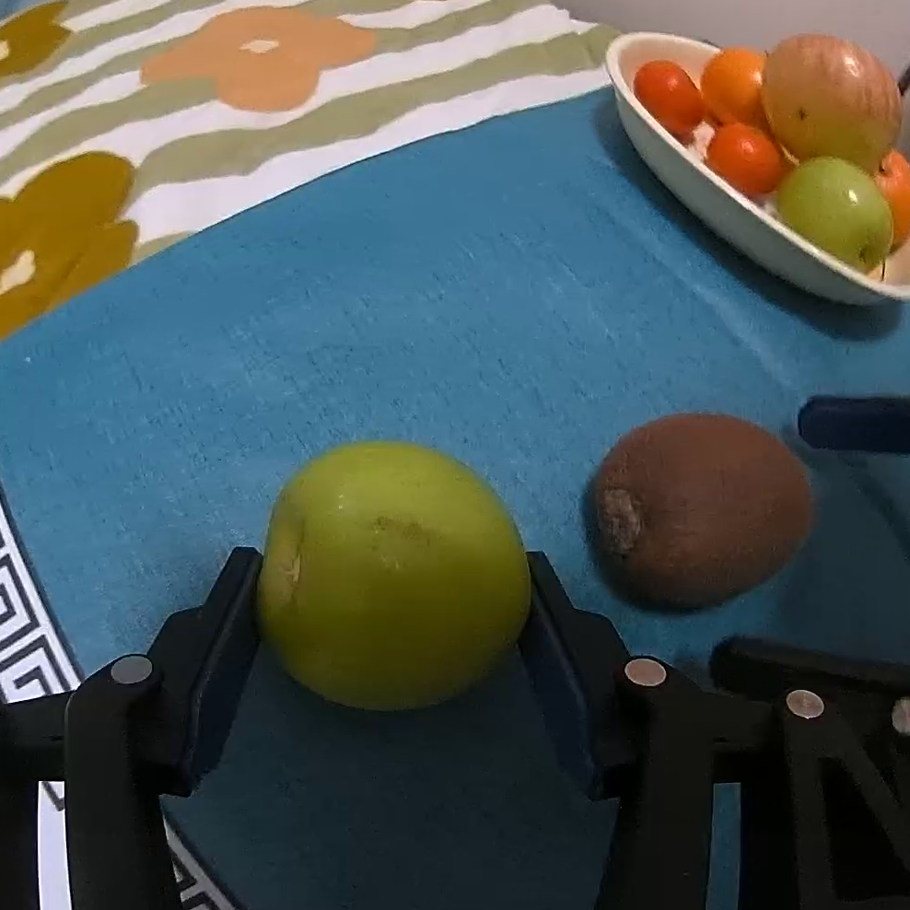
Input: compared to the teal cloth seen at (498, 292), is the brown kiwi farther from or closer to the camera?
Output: Closer.
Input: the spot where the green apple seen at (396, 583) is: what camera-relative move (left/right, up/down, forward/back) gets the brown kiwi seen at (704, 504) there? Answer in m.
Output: 0.067 m to the left, then 0.007 m down, then 0.024 m back.
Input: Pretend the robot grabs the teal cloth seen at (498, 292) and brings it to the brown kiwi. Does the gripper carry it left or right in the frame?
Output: Right.
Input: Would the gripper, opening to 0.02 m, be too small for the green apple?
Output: Yep.
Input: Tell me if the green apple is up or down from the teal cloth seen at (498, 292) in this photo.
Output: Down.
